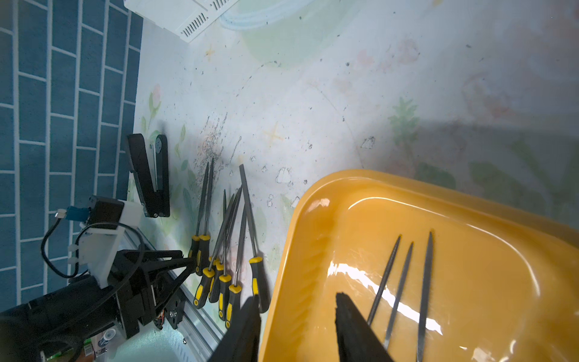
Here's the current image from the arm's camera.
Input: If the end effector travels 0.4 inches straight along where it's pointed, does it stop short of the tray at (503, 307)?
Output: yes
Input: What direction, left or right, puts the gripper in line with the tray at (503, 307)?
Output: For the tray at (503, 307), it's right.
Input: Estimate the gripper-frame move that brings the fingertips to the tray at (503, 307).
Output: Move the gripper 5.4 inches to the right, 1.5 inches down and 1.0 inches forward.
